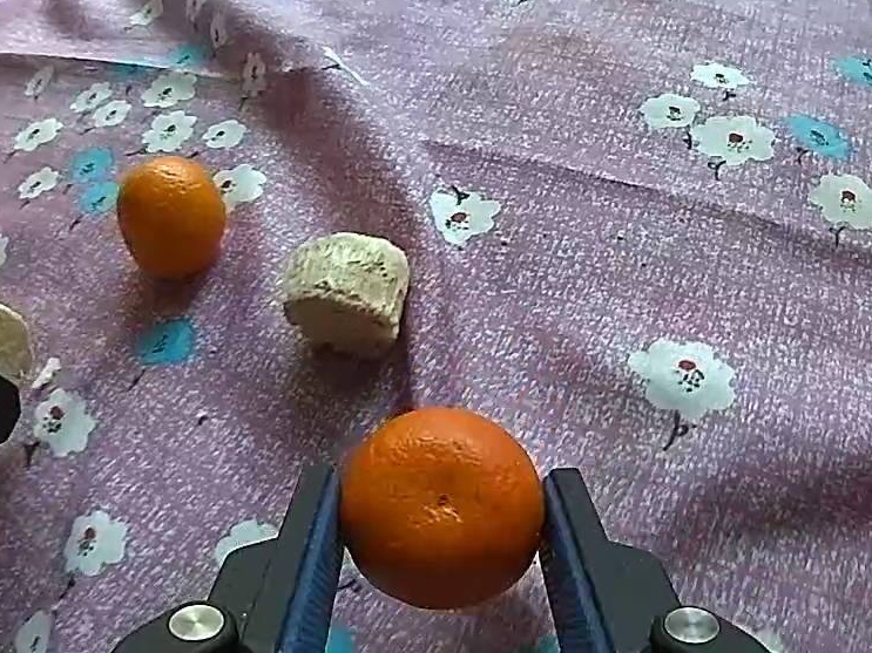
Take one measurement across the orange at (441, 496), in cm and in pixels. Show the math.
True size ≈ 3.3 cm
Opposite edges: (441, 407), (441, 611)
Apparent size = 611 - 407 = 204 px
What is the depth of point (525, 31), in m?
0.26
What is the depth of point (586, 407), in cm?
16.5
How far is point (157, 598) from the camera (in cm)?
14.8
